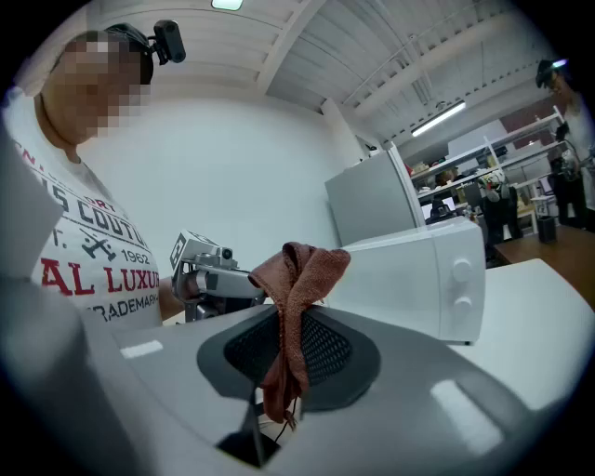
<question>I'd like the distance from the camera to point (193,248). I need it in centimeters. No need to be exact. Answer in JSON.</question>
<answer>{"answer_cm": 17}</answer>
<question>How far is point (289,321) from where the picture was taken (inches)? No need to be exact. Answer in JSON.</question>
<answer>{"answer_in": 4}</answer>
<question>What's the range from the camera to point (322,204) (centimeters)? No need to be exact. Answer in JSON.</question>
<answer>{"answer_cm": 115}</answer>
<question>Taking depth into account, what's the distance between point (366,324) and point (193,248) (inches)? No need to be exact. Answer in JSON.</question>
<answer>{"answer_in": 8}</answer>
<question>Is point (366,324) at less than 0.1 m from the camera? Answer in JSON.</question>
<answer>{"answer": true}</answer>
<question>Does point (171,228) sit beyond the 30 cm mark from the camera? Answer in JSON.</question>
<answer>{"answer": true}</answer>
